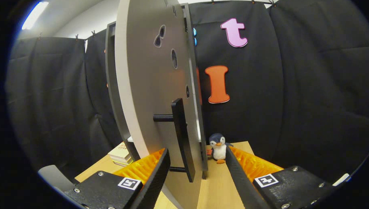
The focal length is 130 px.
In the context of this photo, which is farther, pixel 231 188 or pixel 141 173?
pixel 231 188

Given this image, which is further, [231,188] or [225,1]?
[225,1]

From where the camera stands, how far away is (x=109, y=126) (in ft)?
3.604

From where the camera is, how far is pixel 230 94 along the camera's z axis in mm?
872

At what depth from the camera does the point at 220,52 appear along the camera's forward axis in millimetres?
810

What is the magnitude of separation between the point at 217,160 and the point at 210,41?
87.5 cm

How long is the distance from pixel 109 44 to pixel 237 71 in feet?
2.566

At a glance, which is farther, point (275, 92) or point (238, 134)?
point (238, 134)

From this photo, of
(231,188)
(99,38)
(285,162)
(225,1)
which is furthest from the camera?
(99,38)

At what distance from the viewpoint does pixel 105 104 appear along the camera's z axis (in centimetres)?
106.2

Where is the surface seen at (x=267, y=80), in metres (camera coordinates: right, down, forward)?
(0.572, -0.185, 0.771)

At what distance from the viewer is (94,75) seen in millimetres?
1033

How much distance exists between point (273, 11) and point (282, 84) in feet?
2.227

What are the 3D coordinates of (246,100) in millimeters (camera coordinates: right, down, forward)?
(431, -25, 852)

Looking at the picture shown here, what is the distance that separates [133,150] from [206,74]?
0.706m

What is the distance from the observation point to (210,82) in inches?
34.92

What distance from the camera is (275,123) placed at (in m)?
0.822

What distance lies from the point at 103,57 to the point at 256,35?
4.262 feet

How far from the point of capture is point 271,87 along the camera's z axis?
77.4 cm

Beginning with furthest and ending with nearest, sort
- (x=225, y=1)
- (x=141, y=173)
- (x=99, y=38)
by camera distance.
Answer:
(x=99, y=38)
(x=225, y=1)
(x=141, y=173)

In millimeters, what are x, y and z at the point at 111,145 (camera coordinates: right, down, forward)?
(-741, 489, 1144)

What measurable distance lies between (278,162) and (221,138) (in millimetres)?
788

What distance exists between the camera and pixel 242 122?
0.901 m
